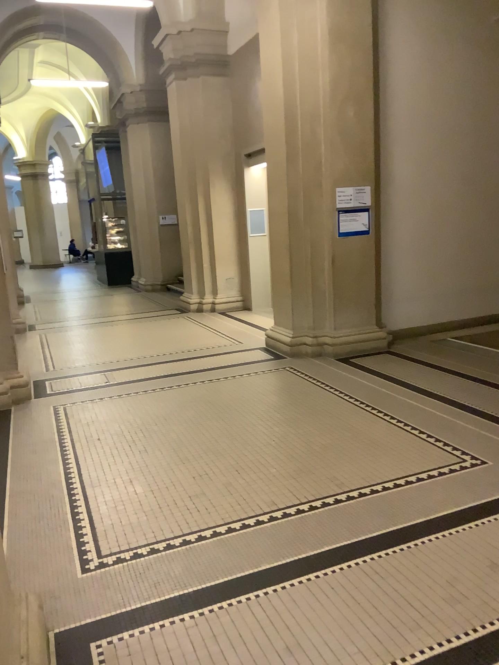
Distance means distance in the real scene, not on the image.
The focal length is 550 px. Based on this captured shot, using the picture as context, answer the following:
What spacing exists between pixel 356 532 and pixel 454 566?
468 mm

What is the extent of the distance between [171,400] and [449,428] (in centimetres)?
230

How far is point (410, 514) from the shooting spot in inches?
110

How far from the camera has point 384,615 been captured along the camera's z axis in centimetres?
210

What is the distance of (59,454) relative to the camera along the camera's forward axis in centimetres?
376

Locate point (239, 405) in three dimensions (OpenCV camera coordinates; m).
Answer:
(-0.08, 0.67, 4.62)

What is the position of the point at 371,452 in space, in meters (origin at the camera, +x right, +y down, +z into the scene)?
(0.79, 0.82, 3.56)

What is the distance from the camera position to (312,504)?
2.95 meters

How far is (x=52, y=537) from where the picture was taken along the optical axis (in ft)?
8.94

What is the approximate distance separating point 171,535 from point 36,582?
0.63 metres

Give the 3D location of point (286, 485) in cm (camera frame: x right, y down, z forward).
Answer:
(22, 93, 319)

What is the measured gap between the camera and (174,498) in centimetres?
308

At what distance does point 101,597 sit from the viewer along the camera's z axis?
228cm

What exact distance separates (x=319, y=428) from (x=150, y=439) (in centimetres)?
123

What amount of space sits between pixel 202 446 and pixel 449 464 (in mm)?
1601

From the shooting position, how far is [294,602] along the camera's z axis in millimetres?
2199

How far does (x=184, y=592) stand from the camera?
2293 mm
